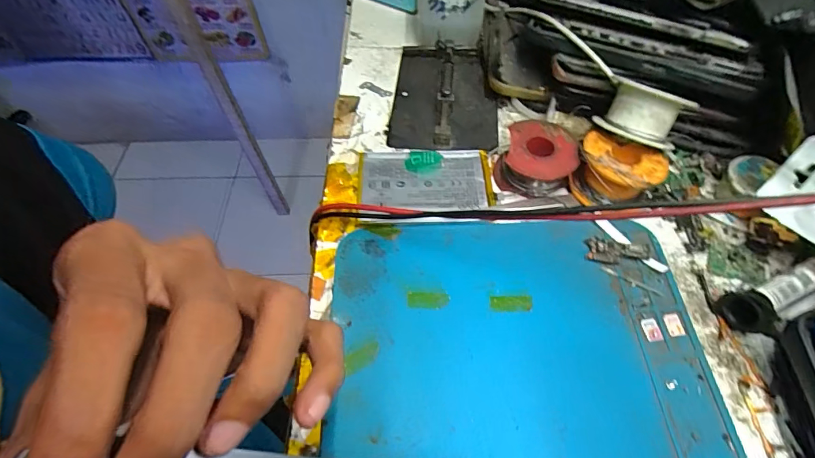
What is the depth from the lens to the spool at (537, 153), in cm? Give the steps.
Edges: (496, 162), (579, 162)
Real size across the view ≈ 5.5 cm
Apparent size = 579 - 496 = 83 px
Focal length ≈ 410 px
Depth = focal length * real size / apparent size = 410 * 5.5 / 83 = 27.2 cm
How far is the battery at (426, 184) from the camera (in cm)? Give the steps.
Edges: (360, 180), (491, 180)
Real size across the view ≈ 8.6 cm
Apparent size = 491 - 360 = 131 px
Depth = focal length * real size / apparent size = 410 * 8.6 / 131 = 26.9 cm
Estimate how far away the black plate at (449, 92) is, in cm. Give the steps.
Edges: (391, 111), (497, 111)
Real size across the view ≈ 8.1 cm
Apparent size = 497 - 391 = 106 px
Depth = focal length * real size / apparent size = 410 * 8.1 / 106 = 31.3 cm
